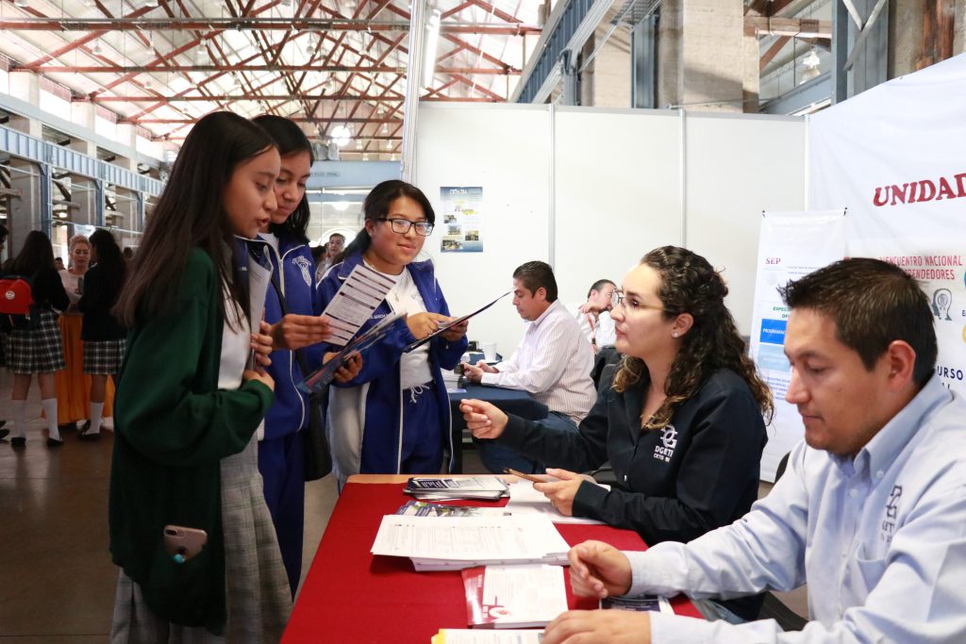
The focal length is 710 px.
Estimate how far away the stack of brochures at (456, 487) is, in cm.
181.4
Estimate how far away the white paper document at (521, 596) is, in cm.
118.2
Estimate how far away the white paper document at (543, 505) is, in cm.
171.7
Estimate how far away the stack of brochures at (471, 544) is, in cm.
139.4
